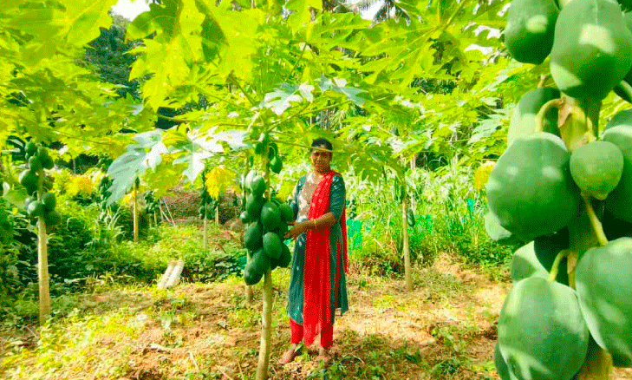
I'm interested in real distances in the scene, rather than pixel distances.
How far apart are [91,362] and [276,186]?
4.33 meters

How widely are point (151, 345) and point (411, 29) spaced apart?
10.9 feet

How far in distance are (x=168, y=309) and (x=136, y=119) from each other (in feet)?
8.67

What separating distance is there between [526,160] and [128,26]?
139 cm

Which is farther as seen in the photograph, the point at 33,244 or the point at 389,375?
the point at 33,244

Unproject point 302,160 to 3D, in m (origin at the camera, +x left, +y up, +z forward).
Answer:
(0.31, 0.63, 7.50)

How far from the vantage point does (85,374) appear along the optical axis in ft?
8.87

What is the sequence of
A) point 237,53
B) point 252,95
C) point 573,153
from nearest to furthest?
1. point 573,153
2. point 237,53
3. point 252,95

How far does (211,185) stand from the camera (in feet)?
19.8

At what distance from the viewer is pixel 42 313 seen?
378 cm

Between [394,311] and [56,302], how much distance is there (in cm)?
432

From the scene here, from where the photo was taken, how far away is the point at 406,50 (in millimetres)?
1407

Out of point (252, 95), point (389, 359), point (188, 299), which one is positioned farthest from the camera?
point (188, 299)

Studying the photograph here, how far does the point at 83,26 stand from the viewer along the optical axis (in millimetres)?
1098

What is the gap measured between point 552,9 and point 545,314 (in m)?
0.51

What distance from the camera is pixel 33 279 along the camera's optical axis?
5.22 m

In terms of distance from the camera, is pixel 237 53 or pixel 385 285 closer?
pixel 237 53

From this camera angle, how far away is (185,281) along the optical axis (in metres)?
6.02

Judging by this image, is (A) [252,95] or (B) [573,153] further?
(A) [252,95]

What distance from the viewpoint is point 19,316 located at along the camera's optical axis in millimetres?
4057

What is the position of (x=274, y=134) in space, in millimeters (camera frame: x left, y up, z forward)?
(305, 400, 2502)

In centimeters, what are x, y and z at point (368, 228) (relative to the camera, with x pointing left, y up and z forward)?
(-100, -75, 658)

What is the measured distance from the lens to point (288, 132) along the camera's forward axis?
2.65m
